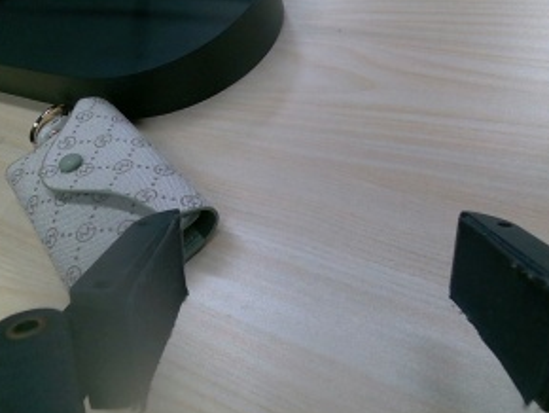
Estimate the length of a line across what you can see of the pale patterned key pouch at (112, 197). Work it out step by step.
True size ≈ 6.0 cm
Edges: (52, 256), (157, 154)
Size in pixels = √((157 − 52)² + (256 − 154)²) = 146 px
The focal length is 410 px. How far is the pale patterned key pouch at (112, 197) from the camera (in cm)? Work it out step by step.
Distance = focal length × true size ÷ size in pixels = 410 × 6.0 ÷ 146 = 16.8 cm
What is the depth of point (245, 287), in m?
0.163
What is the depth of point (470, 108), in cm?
18.8
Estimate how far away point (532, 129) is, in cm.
17.4
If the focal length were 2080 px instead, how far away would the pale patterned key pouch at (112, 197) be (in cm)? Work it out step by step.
Distance = focal length × true size ÷ size in pixels = 2080 × 6.0 ÷ 146 = 85.5 cm
